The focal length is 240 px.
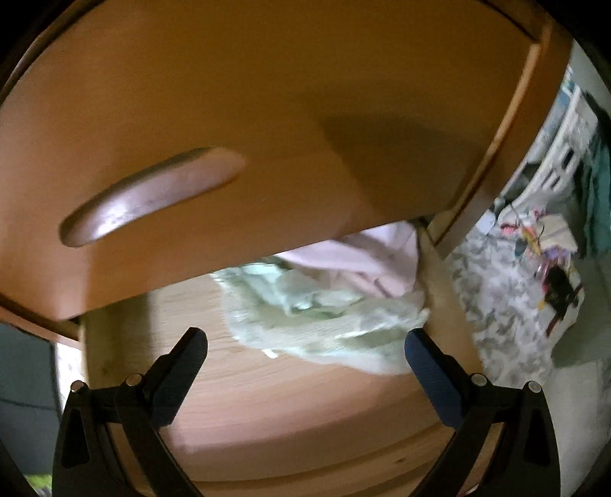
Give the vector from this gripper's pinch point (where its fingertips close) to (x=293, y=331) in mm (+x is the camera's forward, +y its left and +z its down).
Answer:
(30, 8, 13)

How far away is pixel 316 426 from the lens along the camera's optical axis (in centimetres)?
17.2

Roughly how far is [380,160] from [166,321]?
0.824 feet

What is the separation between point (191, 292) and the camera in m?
0.236

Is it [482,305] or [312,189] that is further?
[482,305]

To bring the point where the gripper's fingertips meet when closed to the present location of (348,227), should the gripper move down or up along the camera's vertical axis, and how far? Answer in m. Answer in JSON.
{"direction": "up", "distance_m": 0.057}

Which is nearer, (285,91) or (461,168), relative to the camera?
(285,91)

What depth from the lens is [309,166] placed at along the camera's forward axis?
3.75 inches

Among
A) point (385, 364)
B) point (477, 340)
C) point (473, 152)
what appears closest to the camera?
point (473, 152)

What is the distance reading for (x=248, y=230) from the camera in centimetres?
12.3

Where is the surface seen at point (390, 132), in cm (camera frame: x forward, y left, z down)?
(8.9, -3.9, -5.9)

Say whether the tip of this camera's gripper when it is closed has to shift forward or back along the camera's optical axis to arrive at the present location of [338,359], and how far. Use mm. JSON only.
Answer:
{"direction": "forward", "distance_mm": 33}

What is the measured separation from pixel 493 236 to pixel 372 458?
0.579m

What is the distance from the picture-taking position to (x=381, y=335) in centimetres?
15.4

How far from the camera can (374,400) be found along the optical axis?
0.179 meters

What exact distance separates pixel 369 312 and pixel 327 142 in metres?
0.107

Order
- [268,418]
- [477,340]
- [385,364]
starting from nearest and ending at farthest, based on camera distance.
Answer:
[385,364], [268,418], [477,340]

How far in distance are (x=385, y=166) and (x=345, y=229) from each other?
0.050 meters

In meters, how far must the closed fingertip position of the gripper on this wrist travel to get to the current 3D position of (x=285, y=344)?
0.042

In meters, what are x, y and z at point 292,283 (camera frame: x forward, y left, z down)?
(0.159, 0.008, 0.014)

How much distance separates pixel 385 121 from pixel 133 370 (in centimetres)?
31.1

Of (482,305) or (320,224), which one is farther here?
(482,305)

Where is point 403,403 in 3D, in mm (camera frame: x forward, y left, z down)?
(172, -90, 128)

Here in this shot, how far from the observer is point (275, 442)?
167mm

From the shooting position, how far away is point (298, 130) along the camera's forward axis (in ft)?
0.260

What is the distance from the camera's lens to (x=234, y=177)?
0.297 ft

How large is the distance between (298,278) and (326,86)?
12.0 centimetres
